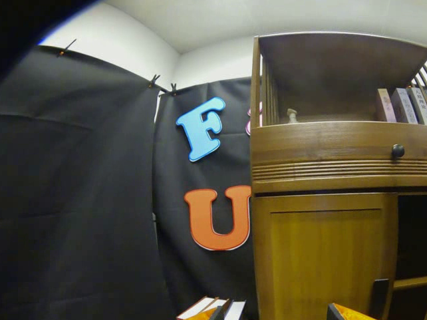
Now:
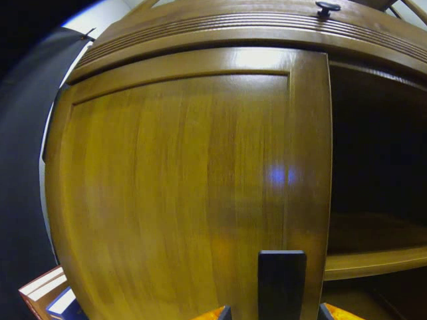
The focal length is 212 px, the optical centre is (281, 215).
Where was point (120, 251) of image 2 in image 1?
[313, 283]
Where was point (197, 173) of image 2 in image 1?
[355, 251]
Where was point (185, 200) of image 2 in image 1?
[350, 261]
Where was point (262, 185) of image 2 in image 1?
[379, 255]
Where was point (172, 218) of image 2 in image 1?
[344, 268]
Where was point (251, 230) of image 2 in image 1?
[374, 270]
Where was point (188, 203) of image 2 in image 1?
[351, 262]
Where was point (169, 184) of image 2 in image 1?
[344, 255]
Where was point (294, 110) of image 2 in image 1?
[390, 226]
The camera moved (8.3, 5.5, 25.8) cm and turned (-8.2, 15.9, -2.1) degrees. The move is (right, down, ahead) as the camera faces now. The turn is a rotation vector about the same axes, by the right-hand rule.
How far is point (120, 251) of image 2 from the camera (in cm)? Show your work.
Match in image 1: (313, 283)
Lens distortion: too large to triangulate
Depth: about 14.0 cm
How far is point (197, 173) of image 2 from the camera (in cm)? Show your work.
Match in image 1: (355, 251)
Lens distortion: too large to triangulate
Depth: about 13.2 cm
